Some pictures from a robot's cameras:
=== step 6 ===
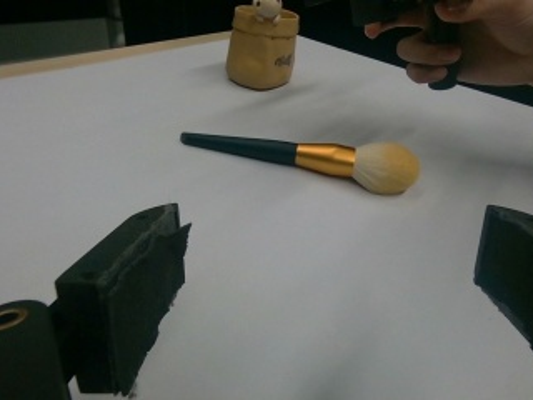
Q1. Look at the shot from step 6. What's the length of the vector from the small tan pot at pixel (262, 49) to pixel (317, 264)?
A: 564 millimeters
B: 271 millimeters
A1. B: 271 millimeters

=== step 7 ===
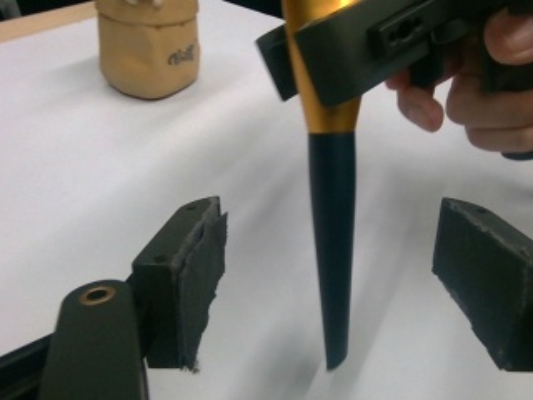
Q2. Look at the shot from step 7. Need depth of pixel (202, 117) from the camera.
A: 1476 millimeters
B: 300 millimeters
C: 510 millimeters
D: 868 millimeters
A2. B: 300 millimeters

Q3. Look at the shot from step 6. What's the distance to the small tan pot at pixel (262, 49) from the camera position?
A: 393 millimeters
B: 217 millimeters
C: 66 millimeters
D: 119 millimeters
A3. A: 393 millimeters

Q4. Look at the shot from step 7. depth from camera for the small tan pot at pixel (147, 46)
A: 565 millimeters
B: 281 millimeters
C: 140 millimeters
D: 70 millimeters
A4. B: 281 millimeters

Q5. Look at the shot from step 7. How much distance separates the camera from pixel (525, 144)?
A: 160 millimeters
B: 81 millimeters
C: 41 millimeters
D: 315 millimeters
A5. A: 160 millimeters

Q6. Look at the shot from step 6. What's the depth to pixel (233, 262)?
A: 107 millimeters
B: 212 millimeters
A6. B: 212 millimeters

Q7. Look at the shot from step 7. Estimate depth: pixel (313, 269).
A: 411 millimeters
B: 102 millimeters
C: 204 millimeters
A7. C: 204 millimeters

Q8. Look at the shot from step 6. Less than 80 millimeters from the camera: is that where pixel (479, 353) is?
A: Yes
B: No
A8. B: No

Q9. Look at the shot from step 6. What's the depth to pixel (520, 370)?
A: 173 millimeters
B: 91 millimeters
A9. A: 173 millimeters

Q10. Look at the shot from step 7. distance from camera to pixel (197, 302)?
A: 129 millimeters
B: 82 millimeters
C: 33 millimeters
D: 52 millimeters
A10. B: 82 millimeters

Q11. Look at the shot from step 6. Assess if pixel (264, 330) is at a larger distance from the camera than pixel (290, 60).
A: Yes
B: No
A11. B: No

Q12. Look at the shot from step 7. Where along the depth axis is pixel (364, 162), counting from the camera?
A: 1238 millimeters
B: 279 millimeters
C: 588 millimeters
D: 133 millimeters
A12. B: 279 millimeters

